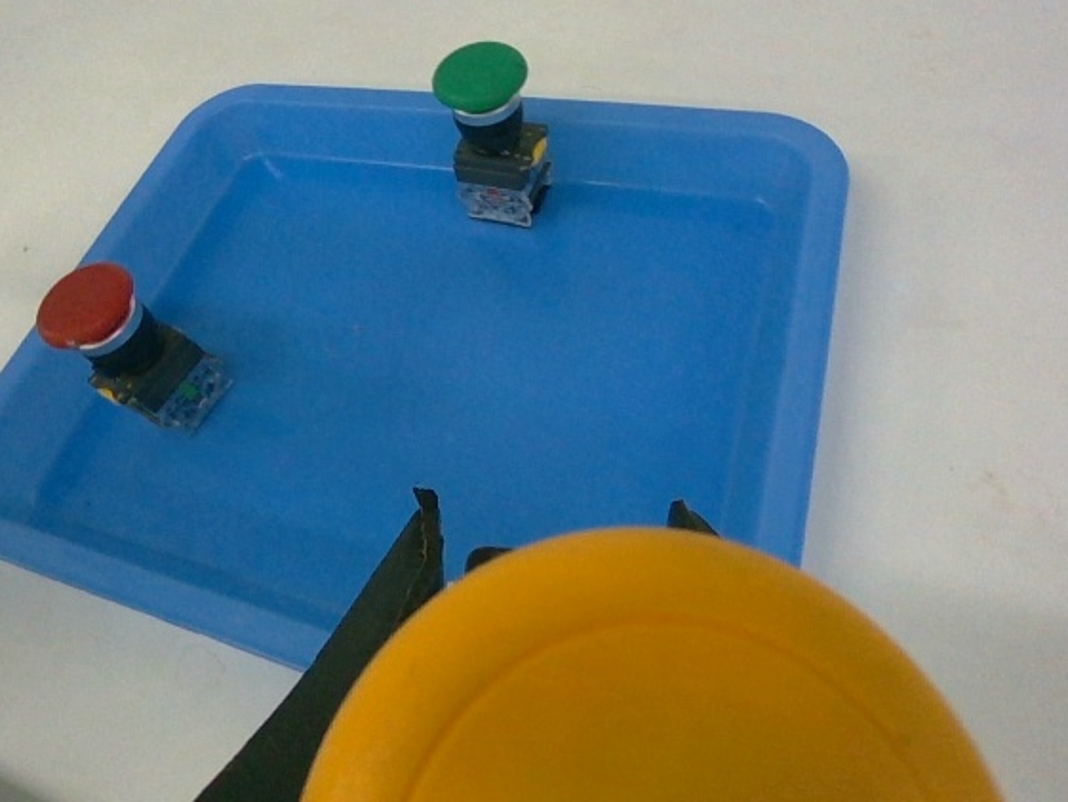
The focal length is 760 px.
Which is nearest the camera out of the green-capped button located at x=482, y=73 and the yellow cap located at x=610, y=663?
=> The yellow cap
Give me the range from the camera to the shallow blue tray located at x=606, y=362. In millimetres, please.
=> 302 millimetres
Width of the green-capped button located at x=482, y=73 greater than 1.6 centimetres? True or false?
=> True
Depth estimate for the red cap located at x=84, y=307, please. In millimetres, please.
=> 276 millimetres
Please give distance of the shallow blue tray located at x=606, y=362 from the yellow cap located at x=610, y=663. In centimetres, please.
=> 24.3 centimetres
